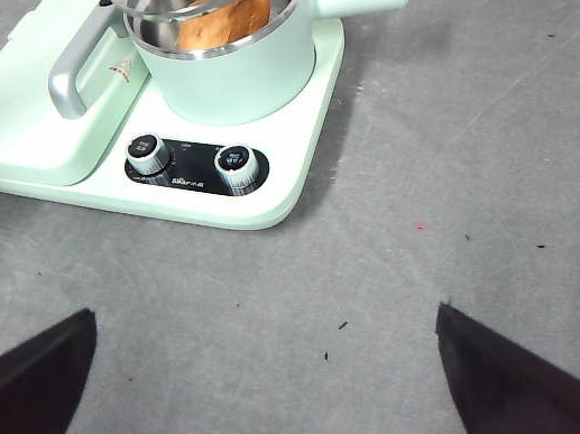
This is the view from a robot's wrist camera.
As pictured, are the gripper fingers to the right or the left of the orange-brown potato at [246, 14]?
Right.

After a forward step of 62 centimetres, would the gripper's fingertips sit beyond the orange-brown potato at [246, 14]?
Yes.

